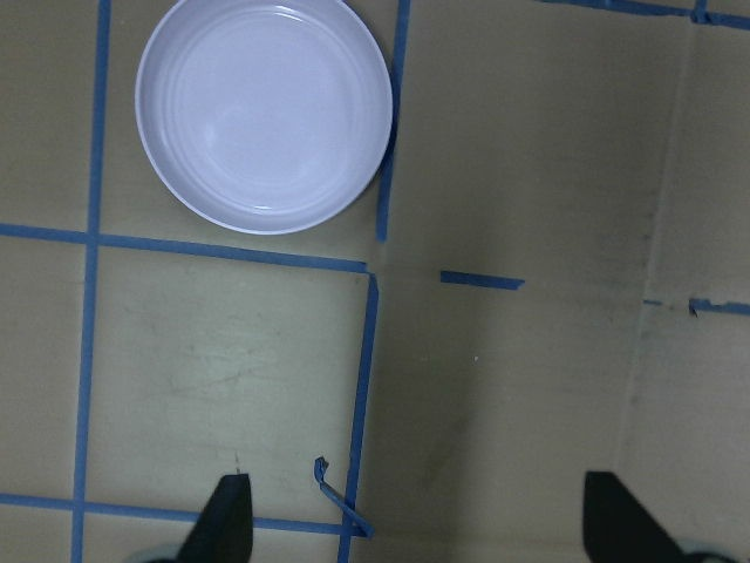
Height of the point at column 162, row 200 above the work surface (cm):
0
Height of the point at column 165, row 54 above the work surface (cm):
2
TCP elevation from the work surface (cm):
32
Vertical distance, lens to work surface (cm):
47
